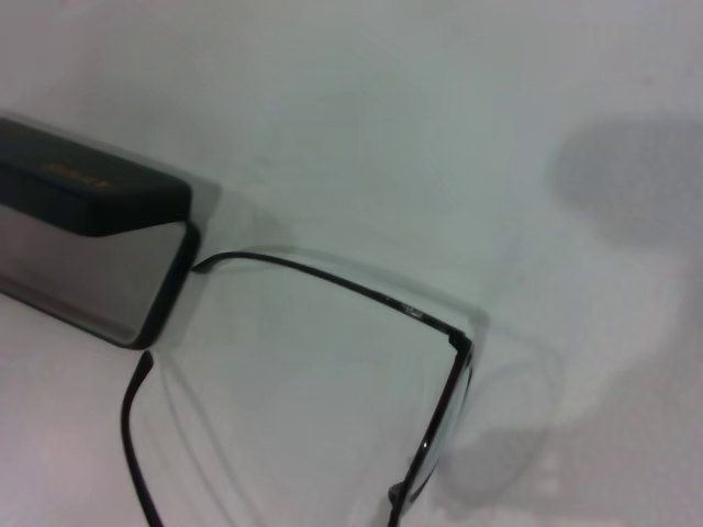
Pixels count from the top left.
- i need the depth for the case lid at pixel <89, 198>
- about 258 millimeters
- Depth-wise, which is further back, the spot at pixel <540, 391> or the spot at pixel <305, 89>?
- the spot at pixel <305, 89>
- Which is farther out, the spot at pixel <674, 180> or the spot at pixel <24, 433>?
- the spot at pixel <24, 433>
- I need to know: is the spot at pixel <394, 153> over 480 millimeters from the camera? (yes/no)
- no
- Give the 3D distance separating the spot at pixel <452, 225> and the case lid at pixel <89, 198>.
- about 153 millimeters
